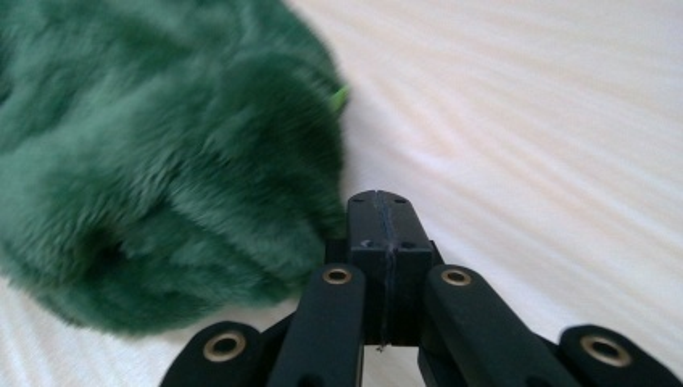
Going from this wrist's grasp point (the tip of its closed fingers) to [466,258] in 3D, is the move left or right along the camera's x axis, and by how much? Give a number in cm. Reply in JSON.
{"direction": "right", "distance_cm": 4.0}

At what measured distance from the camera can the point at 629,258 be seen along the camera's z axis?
130 millimetres

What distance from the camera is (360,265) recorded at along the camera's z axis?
0.076 m

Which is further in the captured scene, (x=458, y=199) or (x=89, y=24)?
(x=458, y=199)

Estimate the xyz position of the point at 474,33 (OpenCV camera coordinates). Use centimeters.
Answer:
(8.1, -9.7, 21.1)

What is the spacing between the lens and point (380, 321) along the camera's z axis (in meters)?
0.078

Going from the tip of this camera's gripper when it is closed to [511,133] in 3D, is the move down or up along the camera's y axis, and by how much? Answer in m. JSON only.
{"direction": "up", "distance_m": 0.035}

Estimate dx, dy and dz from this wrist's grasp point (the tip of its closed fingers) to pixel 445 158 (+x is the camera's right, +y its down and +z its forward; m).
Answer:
(0.039, -0.022, 0.050)

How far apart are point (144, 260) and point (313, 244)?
0.055 meters

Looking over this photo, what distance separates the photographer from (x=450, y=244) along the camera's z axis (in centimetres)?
13.9

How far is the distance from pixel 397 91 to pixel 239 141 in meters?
0.112

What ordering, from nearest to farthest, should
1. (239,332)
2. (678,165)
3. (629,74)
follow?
(239,332) → (678,165) → (629,74)

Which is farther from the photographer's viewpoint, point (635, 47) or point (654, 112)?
point (635, 47)

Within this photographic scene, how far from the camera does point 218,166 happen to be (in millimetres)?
102

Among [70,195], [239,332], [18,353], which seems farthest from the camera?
[18,353]

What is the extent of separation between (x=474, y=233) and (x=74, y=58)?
15.2cm

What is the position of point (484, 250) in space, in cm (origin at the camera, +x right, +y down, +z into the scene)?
(5.6, 2.2, 13.7)

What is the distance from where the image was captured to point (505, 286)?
0.422ft

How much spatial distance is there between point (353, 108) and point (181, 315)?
0.128m

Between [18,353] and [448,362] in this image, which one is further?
[18,353]

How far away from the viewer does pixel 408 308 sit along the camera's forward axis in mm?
77

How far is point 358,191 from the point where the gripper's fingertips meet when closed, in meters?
0.044

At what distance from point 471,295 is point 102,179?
0.319ft

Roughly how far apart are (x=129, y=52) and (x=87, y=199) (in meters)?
0.048

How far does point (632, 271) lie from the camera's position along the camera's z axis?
0.128 meters

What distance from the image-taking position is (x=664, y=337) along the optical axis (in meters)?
0.115

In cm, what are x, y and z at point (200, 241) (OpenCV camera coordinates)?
(-4.3, 1.5, 10.7)
